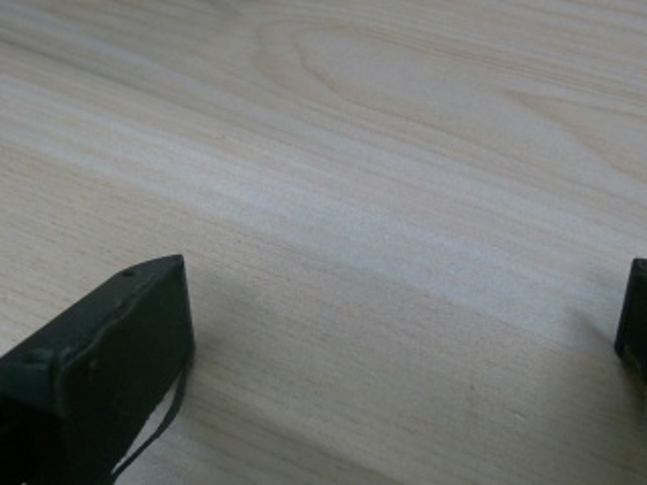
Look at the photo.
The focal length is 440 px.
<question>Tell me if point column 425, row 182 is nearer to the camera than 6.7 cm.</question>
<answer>no</answer>
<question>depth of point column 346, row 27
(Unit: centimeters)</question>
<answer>14.6 cm</answer>
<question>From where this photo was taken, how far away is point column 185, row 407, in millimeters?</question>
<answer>95 mm</answer>
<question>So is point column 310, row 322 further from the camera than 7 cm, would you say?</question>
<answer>yes</answer>
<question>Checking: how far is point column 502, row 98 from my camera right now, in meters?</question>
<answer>0.127 m</answer>
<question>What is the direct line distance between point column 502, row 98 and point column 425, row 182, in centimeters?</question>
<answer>4.0 cm</answer>
